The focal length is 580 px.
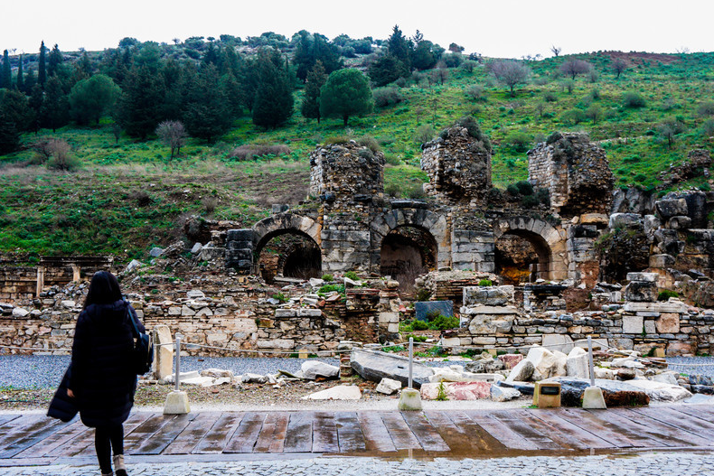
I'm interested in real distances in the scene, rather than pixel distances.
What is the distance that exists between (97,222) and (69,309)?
14526mm

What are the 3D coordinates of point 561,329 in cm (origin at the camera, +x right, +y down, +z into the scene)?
(413, 184, 1146)

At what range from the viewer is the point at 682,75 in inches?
2430

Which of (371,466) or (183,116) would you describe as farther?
(183,116)

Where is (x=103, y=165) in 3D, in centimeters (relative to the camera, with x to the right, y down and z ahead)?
(-1718, -490, 4084)

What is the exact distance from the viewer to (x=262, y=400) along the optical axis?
7.69 meters

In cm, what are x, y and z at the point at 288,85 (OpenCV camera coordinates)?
(-618, -1399, 5415)

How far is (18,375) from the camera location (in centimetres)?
1111

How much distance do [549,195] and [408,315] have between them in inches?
465

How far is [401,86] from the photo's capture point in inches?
2424

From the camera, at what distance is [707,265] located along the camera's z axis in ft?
69.1

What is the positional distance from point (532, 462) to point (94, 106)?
203 feet

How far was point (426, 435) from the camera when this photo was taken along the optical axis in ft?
16.9

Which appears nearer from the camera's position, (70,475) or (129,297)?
(70,475)

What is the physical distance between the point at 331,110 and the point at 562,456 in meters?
48.3

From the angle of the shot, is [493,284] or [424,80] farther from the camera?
[424,80]

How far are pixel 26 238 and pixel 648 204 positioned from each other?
29.5m

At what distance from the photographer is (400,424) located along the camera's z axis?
5.61 metres

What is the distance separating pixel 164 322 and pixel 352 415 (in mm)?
9333

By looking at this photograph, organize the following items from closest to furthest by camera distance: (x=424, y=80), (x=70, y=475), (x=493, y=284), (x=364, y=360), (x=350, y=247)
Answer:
(x=70, y=475) < (x=364, y=360) < (x=493, y=284) < (x=350, y=247) < (x=424, y=80)

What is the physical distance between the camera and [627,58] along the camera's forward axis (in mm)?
70844

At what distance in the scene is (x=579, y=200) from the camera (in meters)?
23.6

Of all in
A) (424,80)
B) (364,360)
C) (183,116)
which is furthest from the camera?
(424,80)
